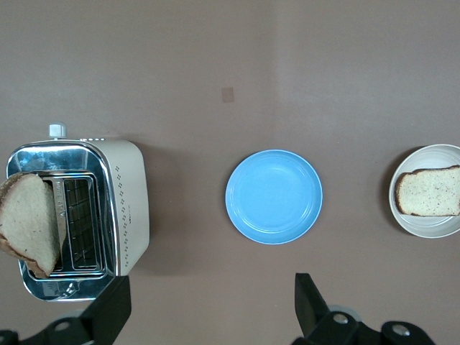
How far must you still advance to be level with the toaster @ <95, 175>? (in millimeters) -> approximately 240 mm
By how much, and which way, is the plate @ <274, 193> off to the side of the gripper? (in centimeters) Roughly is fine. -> right by 10 cm
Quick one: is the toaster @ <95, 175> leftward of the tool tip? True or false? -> true
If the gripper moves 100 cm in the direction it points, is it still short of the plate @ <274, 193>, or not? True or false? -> false
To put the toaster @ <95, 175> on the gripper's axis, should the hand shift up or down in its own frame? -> up
